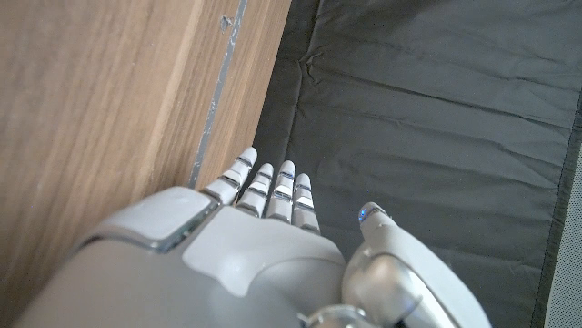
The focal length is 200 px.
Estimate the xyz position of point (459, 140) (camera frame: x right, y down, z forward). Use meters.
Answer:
(0.446, -0.076, 0.546)

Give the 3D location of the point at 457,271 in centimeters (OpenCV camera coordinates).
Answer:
(42.9, 24.2, 53.0)

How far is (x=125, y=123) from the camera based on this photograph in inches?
4.92

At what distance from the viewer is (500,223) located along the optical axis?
0.538m

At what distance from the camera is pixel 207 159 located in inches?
10.23

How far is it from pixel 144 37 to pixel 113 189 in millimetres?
90

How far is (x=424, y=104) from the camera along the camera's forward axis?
21.67 inches

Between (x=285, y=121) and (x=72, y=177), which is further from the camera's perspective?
(x=285, y=121)

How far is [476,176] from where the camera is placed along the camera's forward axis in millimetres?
542

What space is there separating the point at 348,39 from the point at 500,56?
0.421m

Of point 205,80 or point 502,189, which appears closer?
point 205,80

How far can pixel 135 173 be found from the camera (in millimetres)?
143

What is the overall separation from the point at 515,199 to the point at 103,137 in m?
0.824

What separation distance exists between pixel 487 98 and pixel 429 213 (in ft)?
1.095

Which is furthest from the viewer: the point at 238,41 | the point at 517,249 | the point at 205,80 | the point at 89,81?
the point at 517,249

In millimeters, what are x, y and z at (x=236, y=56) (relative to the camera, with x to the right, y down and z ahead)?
(-76, -141, 267)

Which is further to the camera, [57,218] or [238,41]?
[238,41]

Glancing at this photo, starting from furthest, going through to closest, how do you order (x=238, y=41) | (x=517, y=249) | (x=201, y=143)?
1. (x=517, y=249)
2. (x=238, y=41)
3. (x=201, y=143)

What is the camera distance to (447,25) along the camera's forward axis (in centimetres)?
56.2

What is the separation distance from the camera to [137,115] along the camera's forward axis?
133mm

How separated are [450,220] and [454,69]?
38.1 centimetres

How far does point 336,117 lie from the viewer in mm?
547

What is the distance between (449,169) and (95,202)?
0.680m
